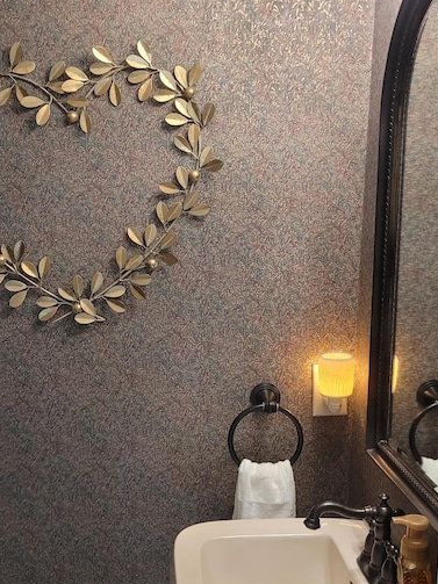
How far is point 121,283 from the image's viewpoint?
6.30 ft

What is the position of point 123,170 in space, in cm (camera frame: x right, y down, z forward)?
(-23, -29, 190)

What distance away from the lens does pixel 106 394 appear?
77.1 inches

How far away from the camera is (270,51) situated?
189cm

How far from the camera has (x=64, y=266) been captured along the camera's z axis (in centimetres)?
192

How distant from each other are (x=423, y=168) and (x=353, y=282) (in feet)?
1.47

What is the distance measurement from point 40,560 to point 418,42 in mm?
1509

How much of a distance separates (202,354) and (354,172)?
0.57 metres

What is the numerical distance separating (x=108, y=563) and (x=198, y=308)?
71 centimetres

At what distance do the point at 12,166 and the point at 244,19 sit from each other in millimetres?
637

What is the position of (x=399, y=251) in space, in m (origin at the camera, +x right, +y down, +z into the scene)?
(0.38, -0.08, 1.72)

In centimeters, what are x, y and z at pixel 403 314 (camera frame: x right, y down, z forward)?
(39, 5, 169)

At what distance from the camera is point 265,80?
74.6 inches

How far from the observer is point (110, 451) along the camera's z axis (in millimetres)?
1977

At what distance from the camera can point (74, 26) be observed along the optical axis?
185 cm

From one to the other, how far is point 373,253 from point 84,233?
684 millimetres

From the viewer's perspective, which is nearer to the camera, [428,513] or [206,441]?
[428,513]

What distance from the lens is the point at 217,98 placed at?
189 centimetres

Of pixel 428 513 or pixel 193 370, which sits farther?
pixel 193 370

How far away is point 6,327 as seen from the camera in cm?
192

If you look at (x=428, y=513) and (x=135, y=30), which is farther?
(x=135, y=30)
